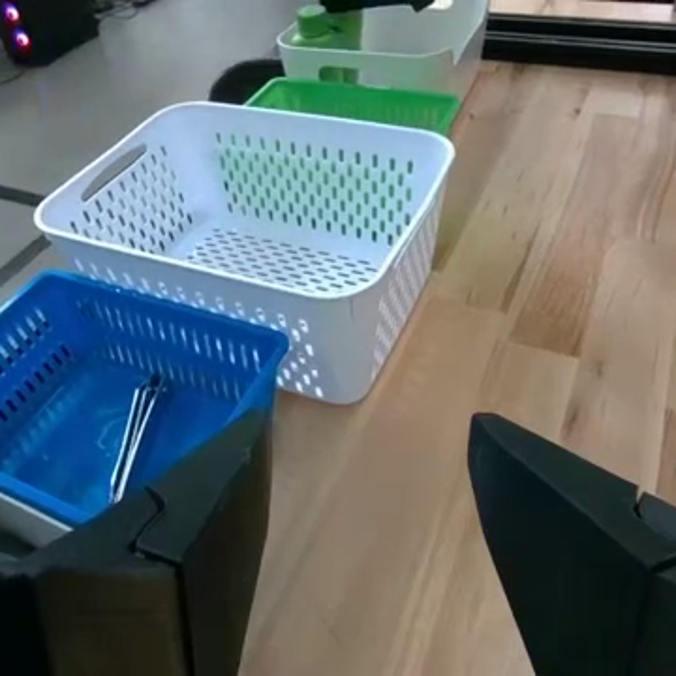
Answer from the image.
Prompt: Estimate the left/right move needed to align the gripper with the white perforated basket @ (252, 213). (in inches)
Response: That's 2.3 in to the left.

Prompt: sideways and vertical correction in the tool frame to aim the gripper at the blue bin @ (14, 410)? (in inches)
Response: Move the gripper 6.8 in to the left and 3.4 in down.

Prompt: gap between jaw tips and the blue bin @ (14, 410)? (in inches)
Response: Approximately 10.7 in.

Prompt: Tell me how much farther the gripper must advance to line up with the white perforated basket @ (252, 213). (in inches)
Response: Looks like 13.1 in.

